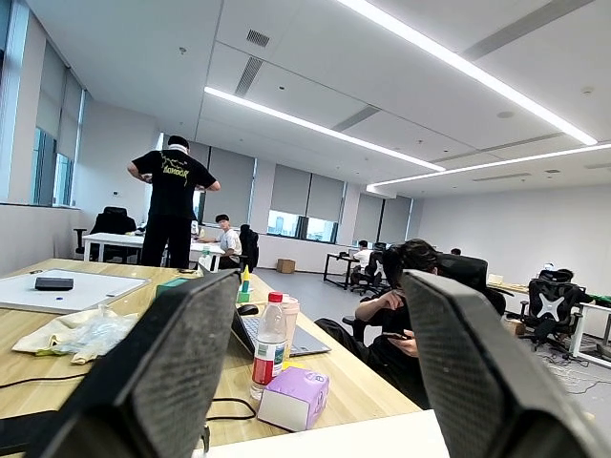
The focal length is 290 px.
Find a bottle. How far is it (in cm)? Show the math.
Position in the image: (272, 322)
Edge pixels: (256, 344), (283, 348)
Size in pixels = √((283 - 256)² + (348 - 344)²) = 27 px
True size ≈ 5.2 cm
Depth = focal length · true size / size in pixels = 290 · 5.2 / 27 = 55.9 cm
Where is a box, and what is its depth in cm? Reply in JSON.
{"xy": [293, 400], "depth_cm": 46.7}
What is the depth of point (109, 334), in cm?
61.6
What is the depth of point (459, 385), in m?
0.066
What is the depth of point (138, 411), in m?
0.052
